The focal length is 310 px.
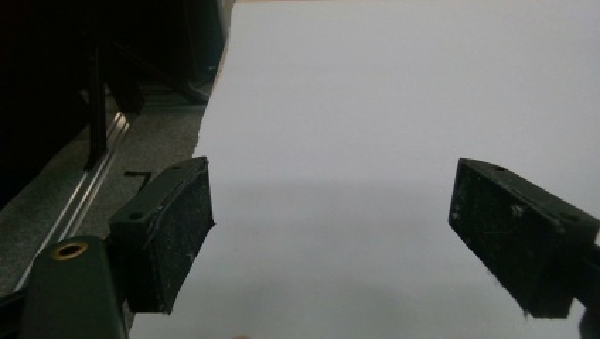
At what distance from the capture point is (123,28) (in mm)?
1122

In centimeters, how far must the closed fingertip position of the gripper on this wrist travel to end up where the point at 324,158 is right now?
6.3

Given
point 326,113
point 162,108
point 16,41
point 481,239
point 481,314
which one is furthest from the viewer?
point 162,108

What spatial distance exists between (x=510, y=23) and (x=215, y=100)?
11.70 inches

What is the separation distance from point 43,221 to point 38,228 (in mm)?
26

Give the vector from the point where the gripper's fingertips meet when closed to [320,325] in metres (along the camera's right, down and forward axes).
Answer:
(-0.002, 0.051, 0.001)

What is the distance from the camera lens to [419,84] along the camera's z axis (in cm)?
22.9

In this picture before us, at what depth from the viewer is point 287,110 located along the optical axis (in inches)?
8.05

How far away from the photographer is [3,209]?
102.9cm

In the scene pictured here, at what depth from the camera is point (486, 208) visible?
0.274ft

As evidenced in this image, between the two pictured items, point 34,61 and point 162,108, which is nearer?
point 34,61

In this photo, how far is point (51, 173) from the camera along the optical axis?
1124mm

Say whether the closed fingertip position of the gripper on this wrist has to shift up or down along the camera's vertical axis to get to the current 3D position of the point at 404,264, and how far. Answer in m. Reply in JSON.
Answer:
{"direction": "down", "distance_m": 0.033}

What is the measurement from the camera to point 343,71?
0.239m

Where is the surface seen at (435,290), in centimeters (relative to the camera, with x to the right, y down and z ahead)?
(5.4, 4.8, 12.3)

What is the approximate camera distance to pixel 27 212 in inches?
40.09

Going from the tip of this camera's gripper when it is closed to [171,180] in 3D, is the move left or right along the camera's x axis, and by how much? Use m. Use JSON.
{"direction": "left", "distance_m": 0.044}

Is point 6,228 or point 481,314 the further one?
point 6,228

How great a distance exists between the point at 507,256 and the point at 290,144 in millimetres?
126

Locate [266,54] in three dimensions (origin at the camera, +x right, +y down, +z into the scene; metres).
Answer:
(-0.028, -0.097, 0.258)

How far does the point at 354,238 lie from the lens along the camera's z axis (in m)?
0.140

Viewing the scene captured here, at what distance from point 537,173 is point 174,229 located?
186mm

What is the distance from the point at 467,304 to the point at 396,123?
0.113 metres

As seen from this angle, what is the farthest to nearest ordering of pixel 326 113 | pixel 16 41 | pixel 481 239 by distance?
pixel 16 41
pixel 326 113
pixel 481 239

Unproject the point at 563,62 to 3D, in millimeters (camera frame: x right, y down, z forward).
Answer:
(217, -88, 251)

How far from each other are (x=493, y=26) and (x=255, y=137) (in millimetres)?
270

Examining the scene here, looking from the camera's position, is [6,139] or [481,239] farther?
[6,139]
